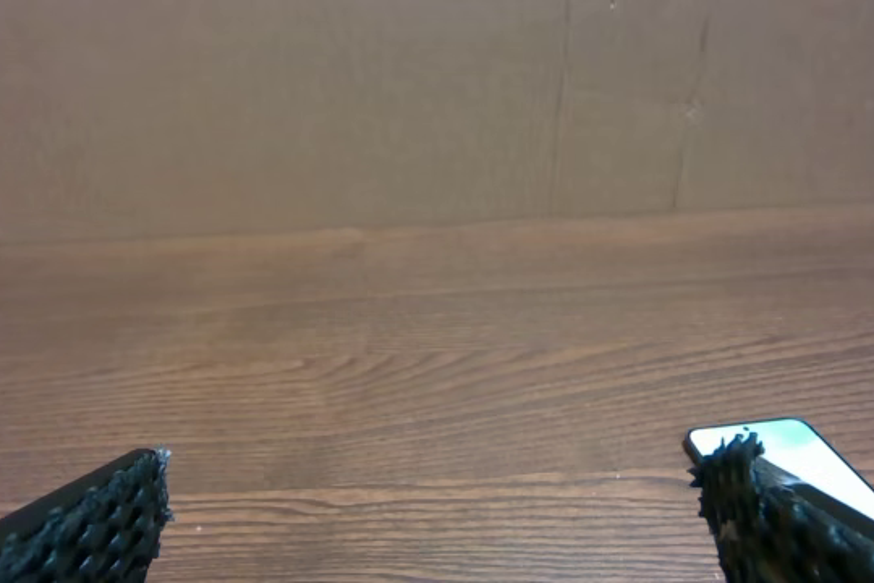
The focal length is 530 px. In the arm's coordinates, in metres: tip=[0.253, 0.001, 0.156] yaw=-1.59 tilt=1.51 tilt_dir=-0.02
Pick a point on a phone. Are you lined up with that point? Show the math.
Phone: pixel (798, 451)
Spot straight below the gripper: below the picture
Error right in the picture ≈ 0.208 m
Error up in the picture ≈ 0.145 m
Picture right, in the arm's axes = (cos(yaw), sin(yaw)) = (cos(-1.59), sin(-1.59)) = (-0.019, -1.000)
Picture up, in the arm's axes = (-sin(yaw), cos(yaw)) = (1.000, -0.019)
Move = error right × picture right + error up × picture up = 0.208 × (-0.019, -1.000) + 0.145 × (1.000, -0.019) = (0.141, -0.211) m
Goal = tip + move = (0.253, 0.001) + (0.141, -0.211) = (0.394, -0.210) m
Distance to move = √(0.141² + (-0.211)²) = 0.254 m
Lined up (within 0.02 m)? 0.254 ≥ 0.02, so no
